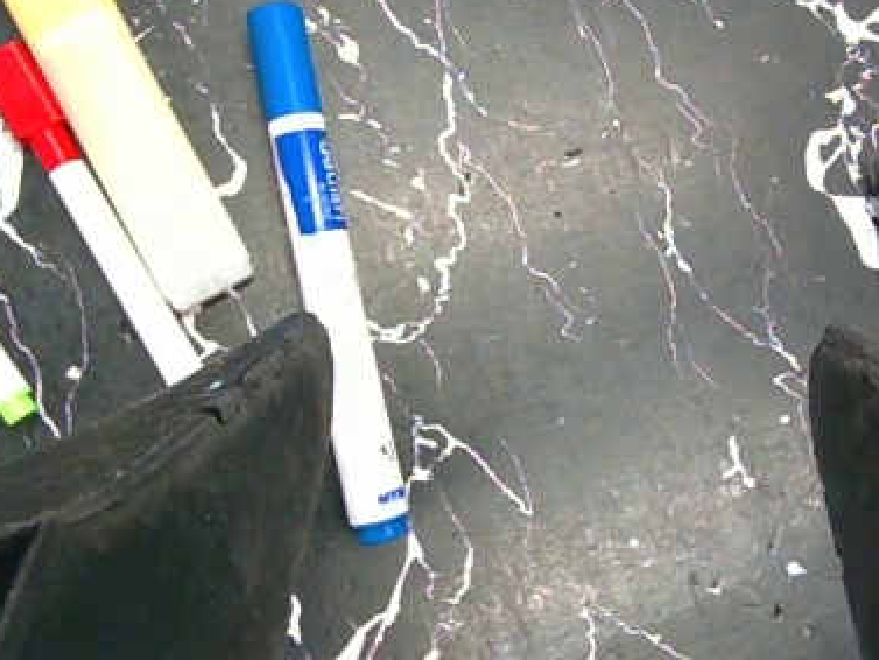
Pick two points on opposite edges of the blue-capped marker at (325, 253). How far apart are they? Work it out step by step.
True size ≈ 14.3 cm
Edges: (274, 2), (384, 541)
Size in the image = √((384 − 274)² + (541 − 2)²) = 550 px
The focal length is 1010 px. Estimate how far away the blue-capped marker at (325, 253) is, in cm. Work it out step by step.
Depth = focal length × true size ÷ size in the image = 1010 × 14.3 ÷ 550 = 26.3 cm
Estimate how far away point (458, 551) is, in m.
0.272
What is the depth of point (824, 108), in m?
0.319
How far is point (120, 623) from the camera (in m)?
0.081
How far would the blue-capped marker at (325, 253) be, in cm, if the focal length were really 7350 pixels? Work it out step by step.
Depth = focal length × true size ÷ size in the image = 7350 × 14.3 ÷ 550 = 191.1 cm
